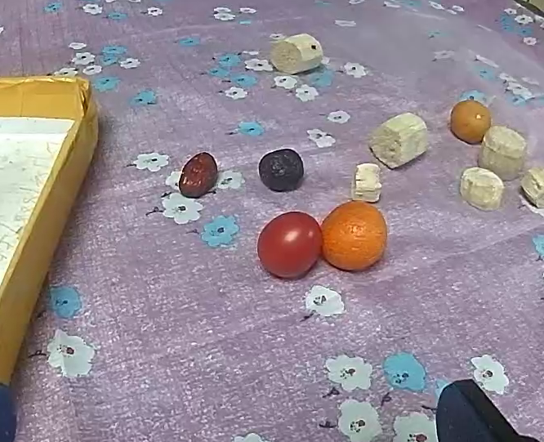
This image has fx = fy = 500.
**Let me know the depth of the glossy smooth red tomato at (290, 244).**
Estimated at 22.9 cm.

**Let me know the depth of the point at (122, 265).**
Estimated at 23.9 cm.

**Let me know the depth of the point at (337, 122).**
Estimated at 35.1 cm.

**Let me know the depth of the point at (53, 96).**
Estimated at 31.0 cm.

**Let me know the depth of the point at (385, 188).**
Estimated at 30.0 cm.

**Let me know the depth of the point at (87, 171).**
Estimated at 29.4 cm.

